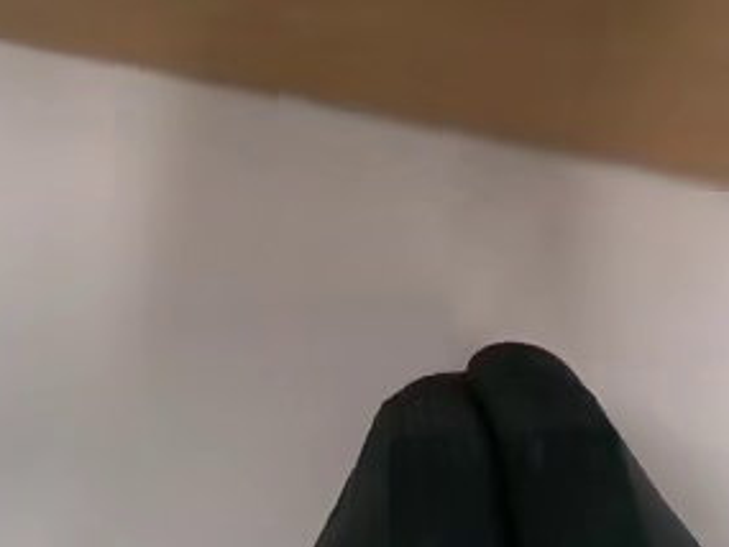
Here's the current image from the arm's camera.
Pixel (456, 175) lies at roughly 11.9cm from the camera.
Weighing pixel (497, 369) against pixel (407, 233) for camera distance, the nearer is pixel (497, 369).
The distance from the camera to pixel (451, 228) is 11.6cm.
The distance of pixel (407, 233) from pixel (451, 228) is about 0.5cm.
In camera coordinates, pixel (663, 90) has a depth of 10.3cm.
